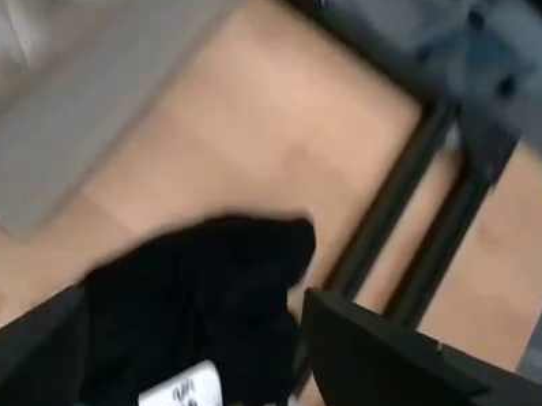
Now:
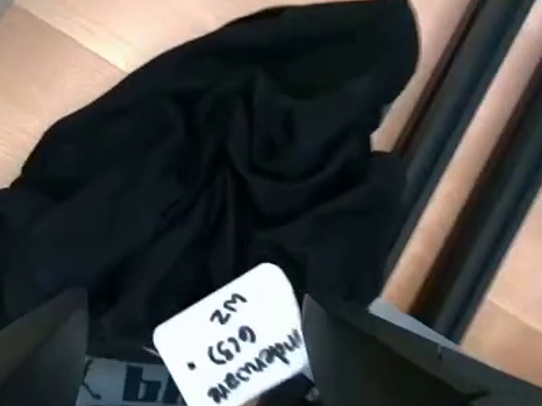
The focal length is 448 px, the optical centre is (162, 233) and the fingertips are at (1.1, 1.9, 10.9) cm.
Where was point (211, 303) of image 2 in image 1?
[173, 382]
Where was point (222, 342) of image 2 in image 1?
out of view
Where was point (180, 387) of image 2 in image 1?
out of view
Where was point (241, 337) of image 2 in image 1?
[189, 405]
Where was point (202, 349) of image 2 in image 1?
out of view
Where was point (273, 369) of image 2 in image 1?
out of view
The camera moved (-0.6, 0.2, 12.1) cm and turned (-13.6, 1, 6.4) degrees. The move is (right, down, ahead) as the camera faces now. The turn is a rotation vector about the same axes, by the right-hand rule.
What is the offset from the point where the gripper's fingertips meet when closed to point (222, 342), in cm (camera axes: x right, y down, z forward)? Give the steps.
In image 1: out of view, so can't triangulate
Estimated depth ≈ 15.0 cm
Right of the camera = (x - centre x) * depth / focal length = (222 - 162) * 15.0 / 448 = 2.0 cm
Down from the camera = (y - centre y) * depth / focal length = (342 - 233) * 15.0 / 448 = 3.6 cm
From the fingertips = (right, down, depth) - fingertips = (2.0, 3.6, 15.0) - (1.1, 1.9, 10.9) = (0.9, 1.7, 4.1) cm
Is that point where the fingertips would close? no
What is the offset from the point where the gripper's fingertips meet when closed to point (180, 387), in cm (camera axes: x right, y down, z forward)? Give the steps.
In image 1: out of view, so can't triangulate
Estimated depth ≈ 14.8 cm
Right of the camera = (x - centre x) * depth / focal length = (180 - 162) * 14.8 / 448 = 0.6 cm
Down from the camera = (y - centre y) * depth / focal length = (387 - 233) * 14.8 / 448 = 5.1 cm
From the fingertips = (right, down, depth) - fingertips = (0.6, 5.1, 14.8) - (1.1, 1.9, 10.9) = (-0.5, 3.2, 3.9) cm
Is that point where the fingertips would close? no
